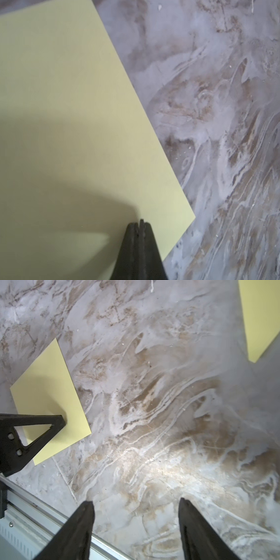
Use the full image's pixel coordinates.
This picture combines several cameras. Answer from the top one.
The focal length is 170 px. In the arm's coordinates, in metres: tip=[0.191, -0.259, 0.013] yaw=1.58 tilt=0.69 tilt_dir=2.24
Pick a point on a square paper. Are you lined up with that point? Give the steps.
Square paper: pixel (19, 123)
Where the gripper would land, going straight down: (136, 225)
Error right in the image ≈ -0.053 m
Error up in the image ≈ 0.056 m
Image right, in the arm's axes = (cos(yaw), sin(yaw)) = (cos(1.58), sin(1.58)) = (-0.009, 1.000)
Image up, in the arm's axes = (-sin(yaw), cos(yaw)) = (-1.000, -0.009)
Move = error right * image right + error up * image up = -0.053 * (-0.009, 1.000) + 0.056 * (-1.000, -0.009) = (-0.056, -0.054) m
New position = tip + move = (0.191, -0.259) + (-0.056, -0.054) = (0.135, -0.313) m
Length of the move = sqrt((-0.056)^2 + (-0.054)^2) = 0.078 m
Lined up (within 0.02 m)? 0.078 >= 0.02, so no
